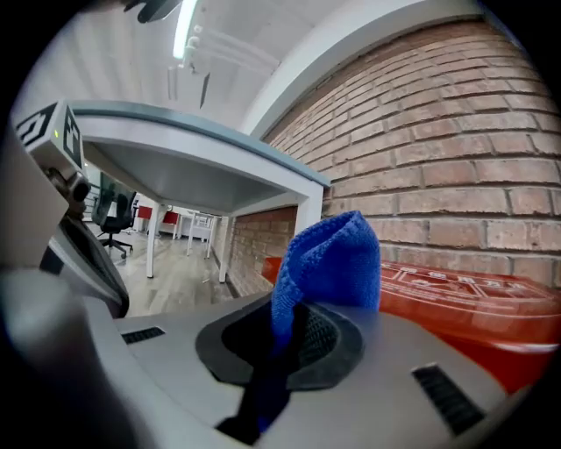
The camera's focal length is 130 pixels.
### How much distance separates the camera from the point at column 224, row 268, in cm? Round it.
Approximately 129 centimeters.

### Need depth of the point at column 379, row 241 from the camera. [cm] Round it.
The camera is 26 centimeters from the point at column 379, row 241.

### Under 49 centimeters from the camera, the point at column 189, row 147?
Yes.

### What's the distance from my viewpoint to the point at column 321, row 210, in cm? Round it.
38 centimeters, roughly.

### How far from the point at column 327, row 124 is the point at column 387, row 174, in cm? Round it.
37 centimeters

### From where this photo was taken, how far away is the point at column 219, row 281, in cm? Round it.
Maybe 122 centimeters.

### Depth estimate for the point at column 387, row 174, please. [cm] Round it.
It's about 26 centimeters away.

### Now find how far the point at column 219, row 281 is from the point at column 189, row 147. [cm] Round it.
About 134 centimeters, straight-line.

